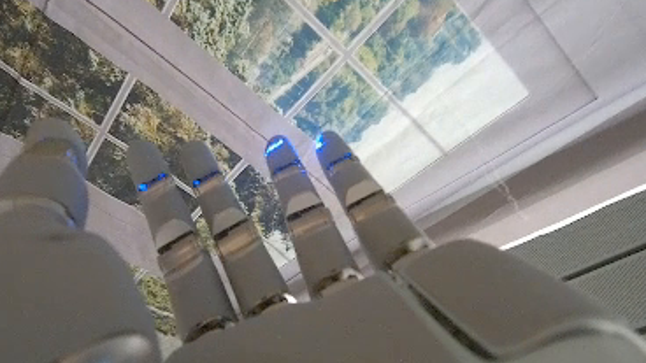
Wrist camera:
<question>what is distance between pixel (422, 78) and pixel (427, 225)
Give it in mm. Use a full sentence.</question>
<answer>A straight line from pixel (422, 78) to pixel (427, 225) would be 237 millimetres long.</answer>
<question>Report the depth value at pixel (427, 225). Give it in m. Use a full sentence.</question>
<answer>From where the picture was taken, pixel (427, 225) is about 0.659 metres away.</answer>
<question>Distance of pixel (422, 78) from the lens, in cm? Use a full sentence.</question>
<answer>Looking through the camera, pixel (422, 78) is about 51.3 centimetres away.</answer>
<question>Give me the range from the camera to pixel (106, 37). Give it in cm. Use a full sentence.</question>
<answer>In camera coordinates, pixel (106, 37) has a depth of 48.2 centimetres.</answer>
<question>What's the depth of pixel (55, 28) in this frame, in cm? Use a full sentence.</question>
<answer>From the lens, pixel (55, 28) is about 47.3 centimetres away.</answer>
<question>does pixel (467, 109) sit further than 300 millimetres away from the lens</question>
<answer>yes</answer>
